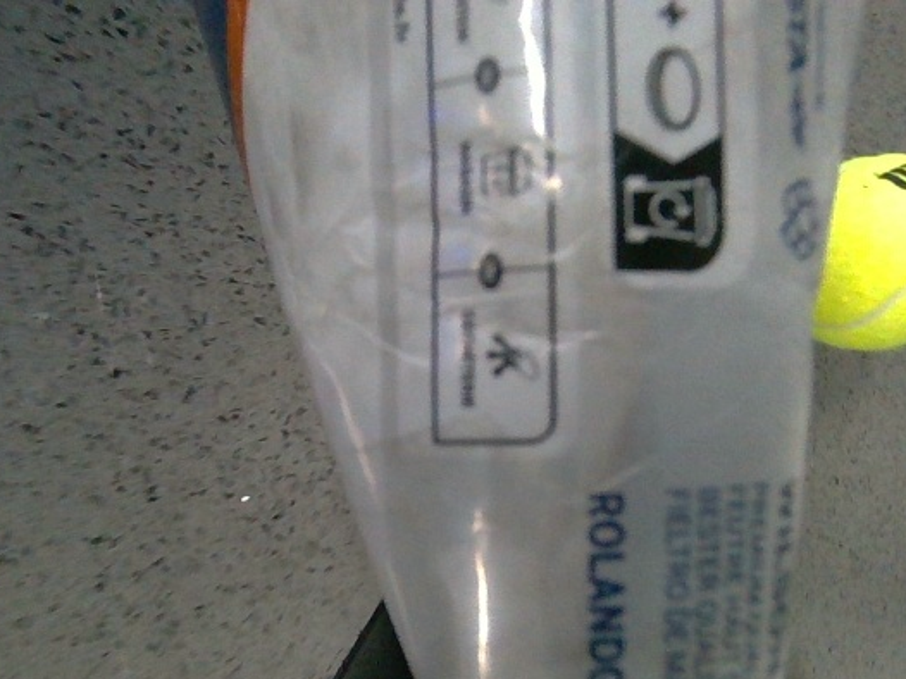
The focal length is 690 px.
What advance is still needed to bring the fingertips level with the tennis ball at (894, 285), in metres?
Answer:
About 0.143 m, forward only.
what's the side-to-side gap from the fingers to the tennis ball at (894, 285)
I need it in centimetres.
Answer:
Just about 15.0 cm to the right.
